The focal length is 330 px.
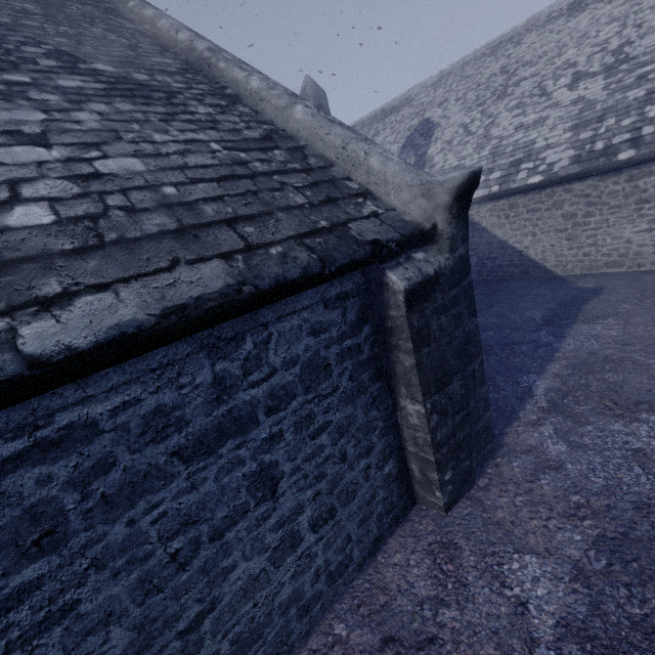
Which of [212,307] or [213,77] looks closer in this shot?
[212,307]

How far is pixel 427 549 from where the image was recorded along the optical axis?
316 cm

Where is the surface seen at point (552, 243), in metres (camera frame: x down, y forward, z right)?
(-2.60, 10.09, 6.92)

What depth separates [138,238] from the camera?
2.07m

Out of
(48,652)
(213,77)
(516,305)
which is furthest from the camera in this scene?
(516,305)

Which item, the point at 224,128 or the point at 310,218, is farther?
the point at 224,128

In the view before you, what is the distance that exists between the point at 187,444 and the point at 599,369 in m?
6.01

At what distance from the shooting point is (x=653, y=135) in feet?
26.2

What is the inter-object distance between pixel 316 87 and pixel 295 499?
2639 centimetres

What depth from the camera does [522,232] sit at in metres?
10.6

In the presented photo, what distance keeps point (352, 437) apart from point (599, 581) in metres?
2.19

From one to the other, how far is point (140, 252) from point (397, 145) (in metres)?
16.9

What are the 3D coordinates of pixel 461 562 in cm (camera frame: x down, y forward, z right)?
(213, 296, 121)

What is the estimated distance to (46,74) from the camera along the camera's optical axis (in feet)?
10.4

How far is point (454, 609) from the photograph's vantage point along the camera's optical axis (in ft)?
8.66

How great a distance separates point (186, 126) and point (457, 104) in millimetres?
14995

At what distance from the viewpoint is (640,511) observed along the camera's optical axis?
118 inches

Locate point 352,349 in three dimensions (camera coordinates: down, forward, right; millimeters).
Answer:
(195, 2896, 222)

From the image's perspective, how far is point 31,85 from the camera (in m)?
2.96

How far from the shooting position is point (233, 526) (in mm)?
2238

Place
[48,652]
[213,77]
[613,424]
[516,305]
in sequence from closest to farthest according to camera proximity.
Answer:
[48,652]
[613,424]
[213,77]
[516,305]

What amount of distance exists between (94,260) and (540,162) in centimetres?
1208

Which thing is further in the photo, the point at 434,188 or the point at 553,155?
the point at 553,155
